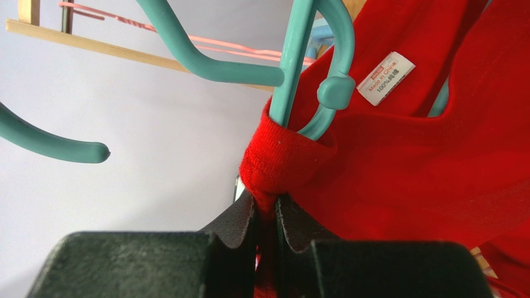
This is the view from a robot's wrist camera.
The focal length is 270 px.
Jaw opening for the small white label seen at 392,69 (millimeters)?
15
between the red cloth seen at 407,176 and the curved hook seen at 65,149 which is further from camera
red cloth
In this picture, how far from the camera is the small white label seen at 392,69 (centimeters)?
14.6
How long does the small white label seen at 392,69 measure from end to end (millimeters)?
30
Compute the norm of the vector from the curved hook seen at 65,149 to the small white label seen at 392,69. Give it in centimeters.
15.5
